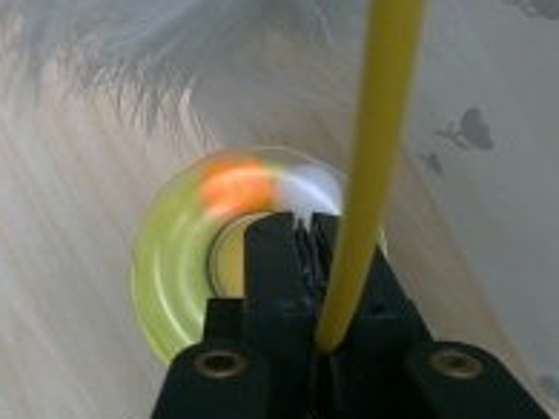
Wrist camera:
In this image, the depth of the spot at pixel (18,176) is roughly 312 millimetres.
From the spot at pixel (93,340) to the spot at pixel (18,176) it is 92 millimetres.
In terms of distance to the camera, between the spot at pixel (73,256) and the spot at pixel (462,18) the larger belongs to the spot at pixel (73,256).
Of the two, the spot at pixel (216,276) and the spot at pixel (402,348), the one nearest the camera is the spot at pixel (402,348).
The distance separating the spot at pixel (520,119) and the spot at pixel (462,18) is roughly 41 millimetres.
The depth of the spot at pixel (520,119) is 225 millimetres.
